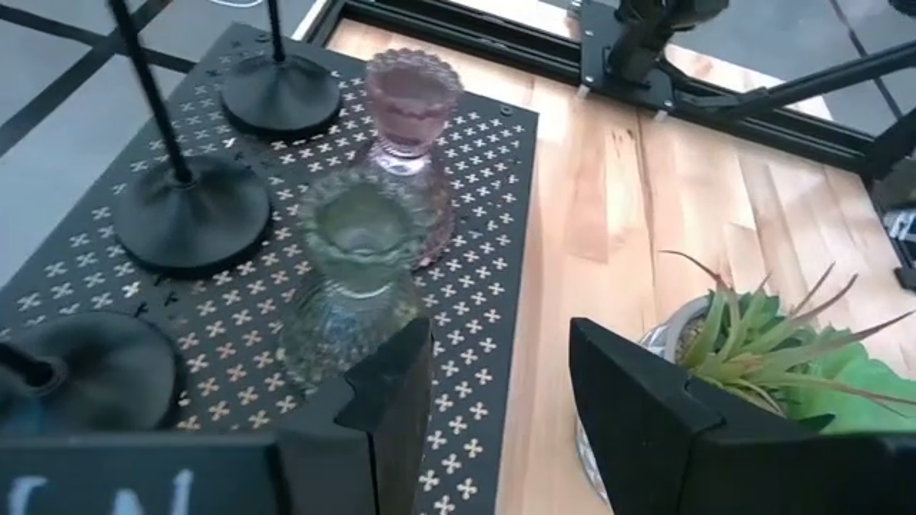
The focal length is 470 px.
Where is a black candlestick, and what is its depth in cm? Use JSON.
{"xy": [281, 92], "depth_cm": 26.5}
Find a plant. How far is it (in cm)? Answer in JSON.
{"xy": [754, 348], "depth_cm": 22.3}
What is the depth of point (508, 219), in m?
0.270
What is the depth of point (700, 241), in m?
0.496
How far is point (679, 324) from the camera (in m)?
0.270
